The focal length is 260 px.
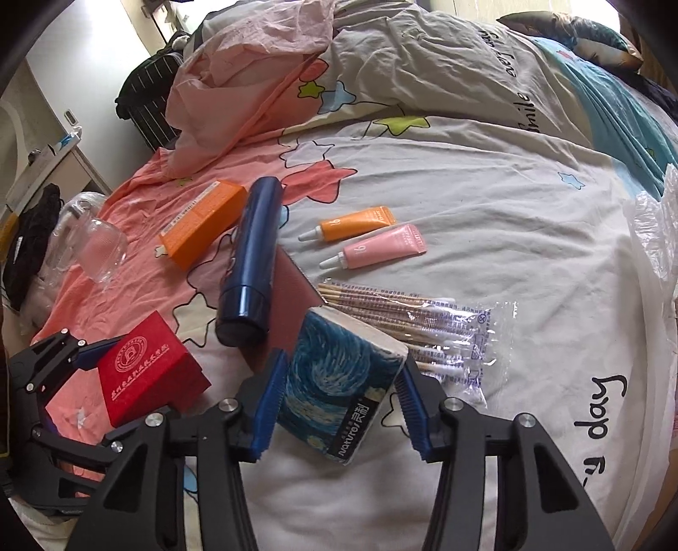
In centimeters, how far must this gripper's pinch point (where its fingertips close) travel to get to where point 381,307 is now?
4.5

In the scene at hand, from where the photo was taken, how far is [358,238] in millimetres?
190

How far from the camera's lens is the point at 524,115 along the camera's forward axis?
20.4 centimetres

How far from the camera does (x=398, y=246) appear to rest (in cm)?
17.4

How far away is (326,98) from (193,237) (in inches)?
10.64

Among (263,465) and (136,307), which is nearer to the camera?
(263,465)

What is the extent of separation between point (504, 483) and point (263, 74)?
0.48m

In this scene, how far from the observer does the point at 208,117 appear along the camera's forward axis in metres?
0.31

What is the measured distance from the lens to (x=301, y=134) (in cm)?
31.9

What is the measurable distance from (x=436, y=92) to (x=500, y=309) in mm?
271

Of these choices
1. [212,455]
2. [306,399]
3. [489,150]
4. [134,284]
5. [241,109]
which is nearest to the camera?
[212,455]

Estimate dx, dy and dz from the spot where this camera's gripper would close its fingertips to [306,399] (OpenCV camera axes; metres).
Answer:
(-0.016, 0.011, -0.024)

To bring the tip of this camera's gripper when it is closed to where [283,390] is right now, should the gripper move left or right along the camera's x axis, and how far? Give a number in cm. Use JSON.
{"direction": "left", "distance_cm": 2.5}

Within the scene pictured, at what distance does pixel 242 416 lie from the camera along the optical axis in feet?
0.24

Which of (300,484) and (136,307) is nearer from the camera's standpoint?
(300,484)

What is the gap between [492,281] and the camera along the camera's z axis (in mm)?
148

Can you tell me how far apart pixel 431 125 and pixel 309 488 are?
353 mm

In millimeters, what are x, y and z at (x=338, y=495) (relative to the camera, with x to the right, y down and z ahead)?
(-1, 108, 106)

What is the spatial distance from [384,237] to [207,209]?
176 mm

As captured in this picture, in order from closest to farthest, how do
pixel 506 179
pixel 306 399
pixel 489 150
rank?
pixel 306 399
pixel 506 179
pixel 489 150

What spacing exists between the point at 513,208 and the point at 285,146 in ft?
0.94

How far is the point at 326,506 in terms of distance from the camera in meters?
0.10

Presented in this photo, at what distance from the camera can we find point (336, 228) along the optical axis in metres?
0.19

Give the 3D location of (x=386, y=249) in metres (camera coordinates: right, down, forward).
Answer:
(0.032, -0.027, 0.174)

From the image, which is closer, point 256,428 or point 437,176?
point 256,428

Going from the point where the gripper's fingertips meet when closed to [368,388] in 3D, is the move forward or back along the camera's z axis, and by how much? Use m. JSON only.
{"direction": "back", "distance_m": 0.033}

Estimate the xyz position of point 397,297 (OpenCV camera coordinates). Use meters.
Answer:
(0.036, 0.005, 0.159)
